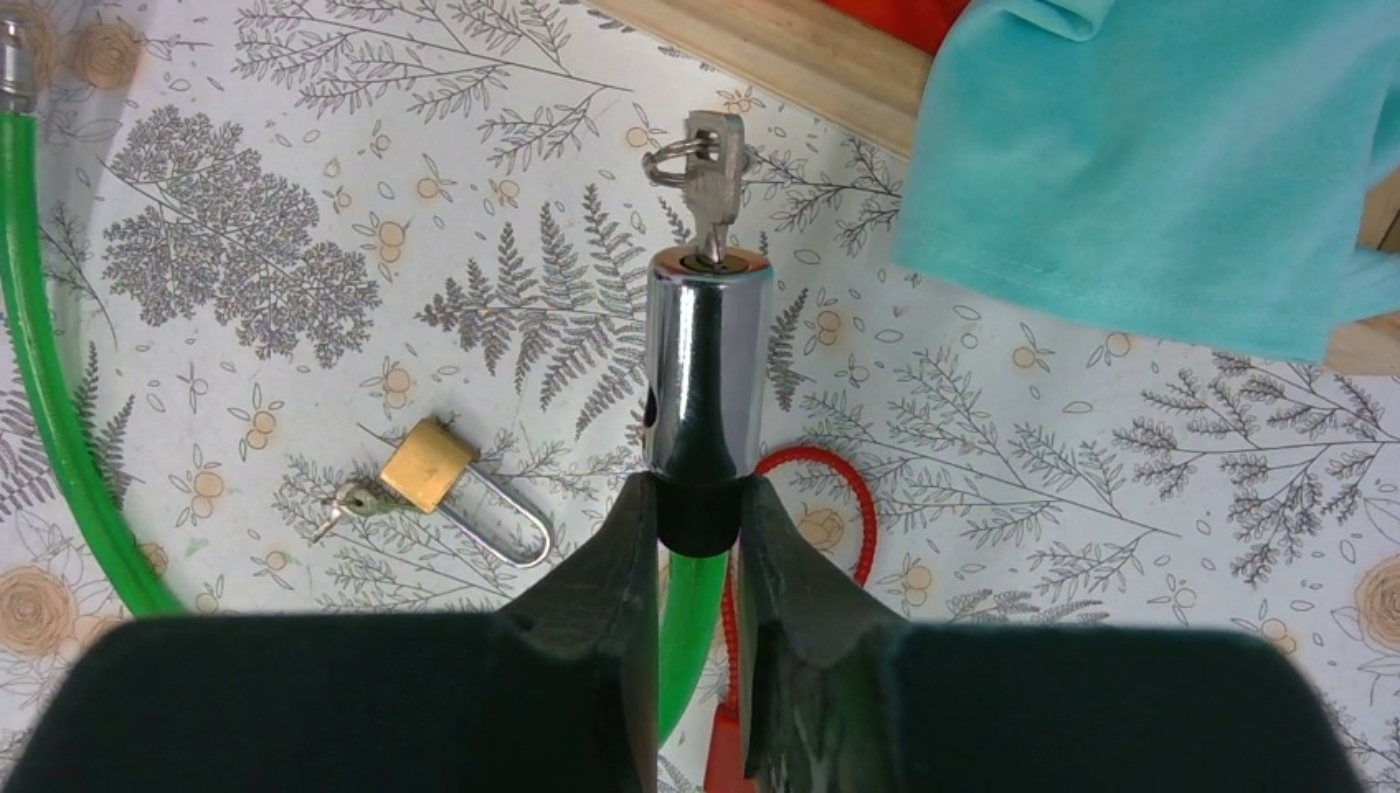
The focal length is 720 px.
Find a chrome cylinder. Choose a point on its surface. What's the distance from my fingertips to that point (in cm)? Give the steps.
Where the fingertips would meet: at (702, 492), depth ≈ 14.9 cm
Chrome cylinder: at (707, 301), depth ≈ 12.6 cm
Forward = object depth - fingertip depth = 12.6 - 14.9 = -2.3 cm
Right of the fingertips ≈ 0.1 cm
Down from the fingertips ≈ -3.6 cm
Total distance = √(forward² + right² + down²) = √((-2.3)² + 0.1² + (-3.6)²) = 4.3 cm
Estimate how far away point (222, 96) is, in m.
0.292
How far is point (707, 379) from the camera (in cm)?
12.9
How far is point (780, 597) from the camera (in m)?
0.084
